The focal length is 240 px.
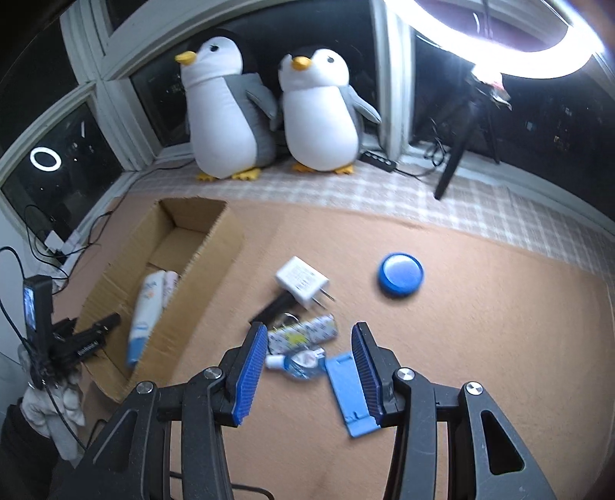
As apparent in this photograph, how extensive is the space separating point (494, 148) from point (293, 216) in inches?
15.80

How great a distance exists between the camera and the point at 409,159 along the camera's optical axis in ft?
1.201

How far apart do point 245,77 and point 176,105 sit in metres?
0.308

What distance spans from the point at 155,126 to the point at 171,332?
2.172 feet

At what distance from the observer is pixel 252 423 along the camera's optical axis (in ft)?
0.604

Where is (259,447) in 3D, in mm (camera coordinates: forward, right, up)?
(170, -45, -166)

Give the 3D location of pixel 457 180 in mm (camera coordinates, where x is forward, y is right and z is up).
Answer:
(328, 253, 148)

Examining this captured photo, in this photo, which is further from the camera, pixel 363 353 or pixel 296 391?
pixel 296 391

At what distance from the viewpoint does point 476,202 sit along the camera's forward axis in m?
0.294

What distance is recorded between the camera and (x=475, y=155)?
330mm

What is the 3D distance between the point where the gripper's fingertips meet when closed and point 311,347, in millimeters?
84

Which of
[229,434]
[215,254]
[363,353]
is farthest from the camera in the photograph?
[215,254]

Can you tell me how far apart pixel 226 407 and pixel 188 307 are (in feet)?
0.622

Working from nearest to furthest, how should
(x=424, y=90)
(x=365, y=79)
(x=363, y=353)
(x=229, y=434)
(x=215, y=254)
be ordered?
(x=363, y=353) < (x=229, y=434) < (x=215, y=254) < (x=424, y=90) < (x=365, y=79)

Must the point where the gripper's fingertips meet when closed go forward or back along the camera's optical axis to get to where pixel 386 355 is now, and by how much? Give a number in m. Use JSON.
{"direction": "back", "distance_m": 0.041}

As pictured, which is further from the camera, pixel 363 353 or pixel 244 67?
pixel 244 67

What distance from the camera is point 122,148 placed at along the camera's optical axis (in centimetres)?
48.7

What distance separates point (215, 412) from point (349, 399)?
0.508ft

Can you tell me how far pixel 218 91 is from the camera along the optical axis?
0.278 metres

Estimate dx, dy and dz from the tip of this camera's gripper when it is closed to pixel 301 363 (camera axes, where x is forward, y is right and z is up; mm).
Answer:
(67, -7, -48)

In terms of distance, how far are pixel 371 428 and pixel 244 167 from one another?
0.422 metres

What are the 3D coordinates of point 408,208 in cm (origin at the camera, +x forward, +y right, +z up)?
(30.1, 13.7, 8.1)

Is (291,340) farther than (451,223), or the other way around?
(451,223)

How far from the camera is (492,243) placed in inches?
9.73

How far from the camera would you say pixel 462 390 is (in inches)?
2.46

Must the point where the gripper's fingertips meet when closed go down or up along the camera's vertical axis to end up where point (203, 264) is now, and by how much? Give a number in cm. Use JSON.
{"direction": "up", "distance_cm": 3.9}

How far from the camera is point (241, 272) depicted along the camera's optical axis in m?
0.282
